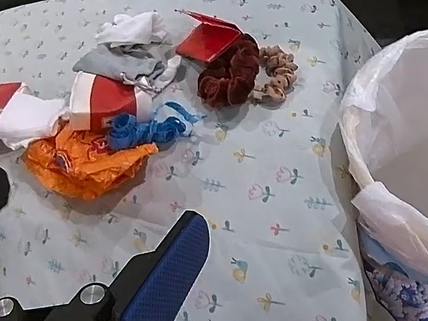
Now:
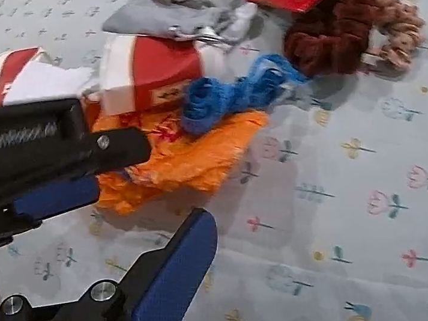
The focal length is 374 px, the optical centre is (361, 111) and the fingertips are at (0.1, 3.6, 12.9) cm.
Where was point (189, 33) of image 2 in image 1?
[132, 80]
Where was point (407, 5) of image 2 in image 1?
[286, 53]
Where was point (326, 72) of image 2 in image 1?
[224, 103]
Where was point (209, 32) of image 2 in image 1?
[144, 81]
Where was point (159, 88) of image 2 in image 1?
[107, 117]
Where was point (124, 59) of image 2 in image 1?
[87, 91]
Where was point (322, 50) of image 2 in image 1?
[220, 88]
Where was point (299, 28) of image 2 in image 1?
[208, 73]
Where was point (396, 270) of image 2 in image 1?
[265, 237]
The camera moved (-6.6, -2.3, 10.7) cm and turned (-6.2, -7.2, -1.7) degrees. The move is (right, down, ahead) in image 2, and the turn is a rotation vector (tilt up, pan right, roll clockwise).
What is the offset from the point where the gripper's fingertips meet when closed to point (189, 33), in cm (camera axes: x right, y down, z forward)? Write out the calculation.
Match in image 1: (132, 80)
Lens distortion: too large to triangulate
Estimated depth: about 24.7 cm
Right of the camera: about -12.5 cm
Down from the camera: about -5.6 cm
From the fingertips = (right, down, depth) - fingertips = (-12.5, -5.6, 24.7) - (0.1, 3.6, 12.9) = (-12.6, -9.2, 11.8) cm
Is that point where the fingertips would close? no
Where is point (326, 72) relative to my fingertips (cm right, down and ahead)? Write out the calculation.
Match in image 1: (224, 103)
Lens distortion: too large to triangulate
Estimated depth: about 25.4 cm
Right of the camera = (x - centre x) * depth / focal length = (326 - 361) * 25.4 / 374 = -2.4 cm
Down from the camera = (y - centre y) * depth / focal length = (72 - 111) * 25.4 / 374 = -2.6 cm
From the fingertips = (right, down, depth) - fingertips = (-2.4, -2.6, 25.4) - (0.1, 3.6, 12.9) = (-2.5, -6.2, 12.5) cm
Is that point where the fingertips would close? no
